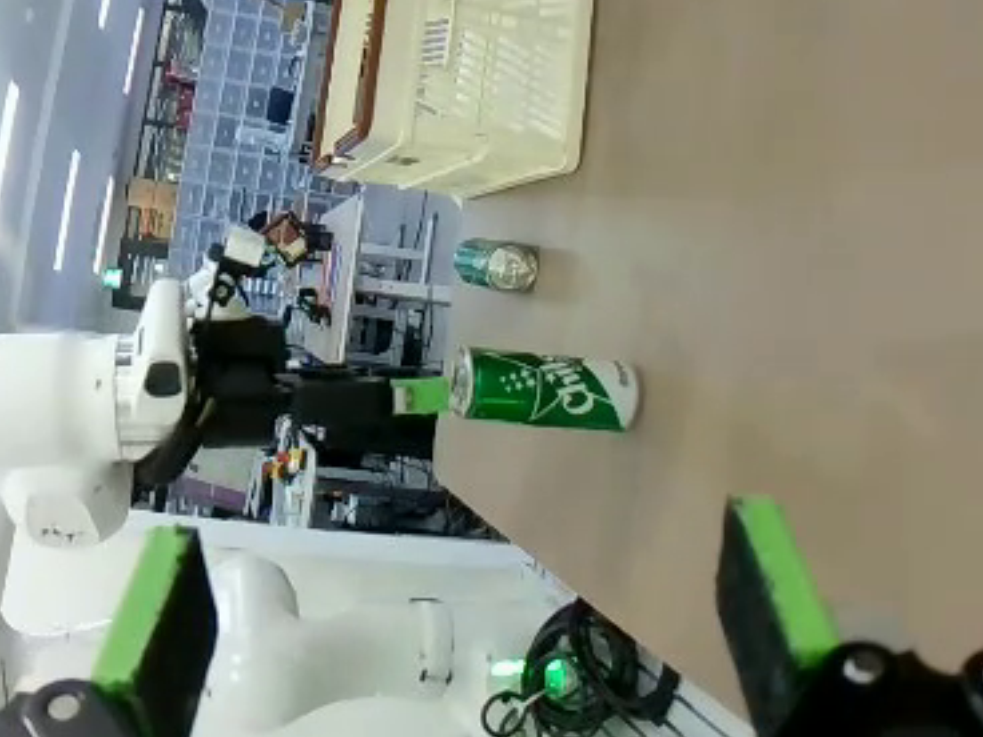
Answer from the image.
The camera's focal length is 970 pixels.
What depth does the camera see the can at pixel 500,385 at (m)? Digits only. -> 0.660
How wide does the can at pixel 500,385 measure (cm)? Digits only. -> 4.9
